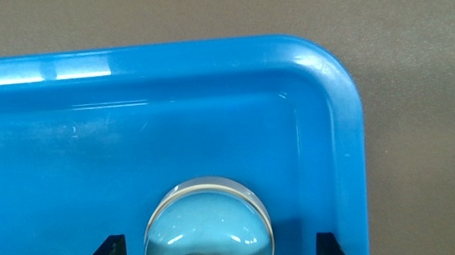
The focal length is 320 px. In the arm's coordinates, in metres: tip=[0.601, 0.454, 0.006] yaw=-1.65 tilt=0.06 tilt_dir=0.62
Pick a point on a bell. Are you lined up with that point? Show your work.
Bell: pixel (209, 247)
Where the gripper would land: (221, 239)
Gap right in the image ≈ -0.002 m
Gap up in the image ≈ 0.010 m, ignoring height (the point only appears below the landing spot because of the viewpoint)
Image right, in the arm's axes = (cos(yaw), sin(yaw)) = (cos(-1.65), sin(-1.65)) = (-0.079, -0.997)
Image up, in the arm's axes = (-sin(yaw), cos(yaw)) = (0.997, -0.079)
Move = gap right · image right + gap up · image up = -0.002 · (-0.079, -0.997) + 0.010 · (0.997, -0.079) = (0.010, 0.001) m
Goal = tip + move = (0.601, 0.454) + (0.010, 0.001) = (0.611, 0.455) m
Length of the move = √(0.010² + 0.001²) = 0.010 m
Lined up (within 0.02 m)? 0.010 < 0.02, so yes
